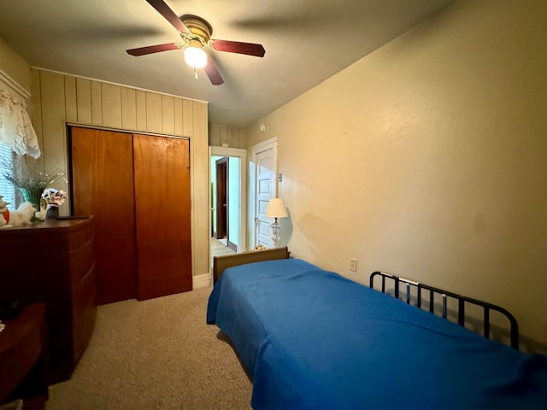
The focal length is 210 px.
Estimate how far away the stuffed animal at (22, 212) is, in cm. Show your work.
Edges: (6, 225), (36, 208)
Real span: about 26.0 cm
Span in the image = sqrt((36 - 6)^2 + (225 - 208)^2) = 34 px
Distance = focal length * real span / span in the image = 210 * 26.0 / 34 = 160.6 cm
